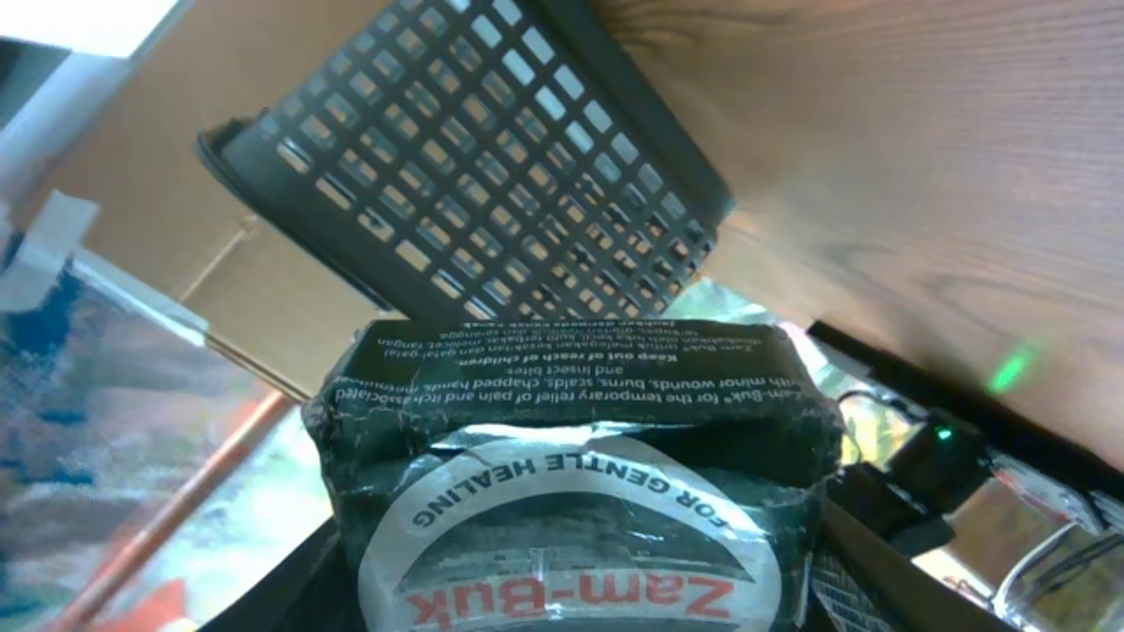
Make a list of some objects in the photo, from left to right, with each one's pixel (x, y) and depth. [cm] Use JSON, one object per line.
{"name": "cardboard box", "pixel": [162, 218], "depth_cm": 73.4}
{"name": "black plastic basket", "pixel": [455, 160], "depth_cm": 42.6}

